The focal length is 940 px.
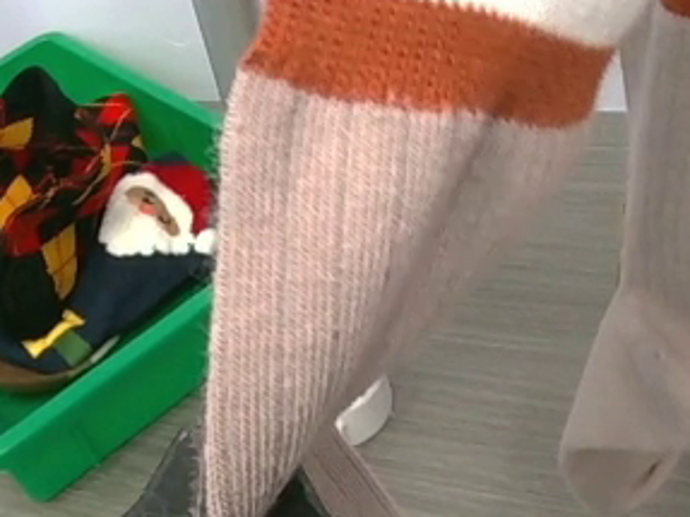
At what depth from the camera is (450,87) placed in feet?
0.339

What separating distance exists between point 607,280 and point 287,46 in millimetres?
444

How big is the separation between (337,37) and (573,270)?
1.465 ft

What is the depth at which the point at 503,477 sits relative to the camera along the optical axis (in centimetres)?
43.6

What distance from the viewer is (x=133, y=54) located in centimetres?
74.1

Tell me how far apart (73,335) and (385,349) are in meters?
0.442

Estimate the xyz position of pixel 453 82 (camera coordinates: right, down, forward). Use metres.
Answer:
(0.011, -0.018, 0.103)

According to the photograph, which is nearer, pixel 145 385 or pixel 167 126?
pixel 145 385

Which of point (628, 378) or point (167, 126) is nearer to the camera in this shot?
point (628, 378)

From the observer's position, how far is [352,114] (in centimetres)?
9.9

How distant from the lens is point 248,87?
9.8 centimetres

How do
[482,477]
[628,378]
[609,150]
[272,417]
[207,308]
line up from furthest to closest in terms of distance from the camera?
[609,150] → [207,308] → [482,477] → [628,378] → [272,417]

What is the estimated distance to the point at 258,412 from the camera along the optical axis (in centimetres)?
9.7

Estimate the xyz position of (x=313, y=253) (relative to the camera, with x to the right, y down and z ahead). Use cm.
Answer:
(-0.3, 0.0, 9.8)

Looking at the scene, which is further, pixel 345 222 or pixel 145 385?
pixel 145 385

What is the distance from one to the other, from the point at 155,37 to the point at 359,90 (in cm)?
66.0

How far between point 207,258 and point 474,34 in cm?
46.5

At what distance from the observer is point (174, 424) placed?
0.495m

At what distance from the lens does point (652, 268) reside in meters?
0.273

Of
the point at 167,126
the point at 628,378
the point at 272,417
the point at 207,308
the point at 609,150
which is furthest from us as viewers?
the point at 167,126

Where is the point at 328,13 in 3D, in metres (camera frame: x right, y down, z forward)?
(-0.002, -0.025, 0.099)

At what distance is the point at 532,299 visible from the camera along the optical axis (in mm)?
517

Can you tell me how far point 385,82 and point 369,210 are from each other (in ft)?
0.043
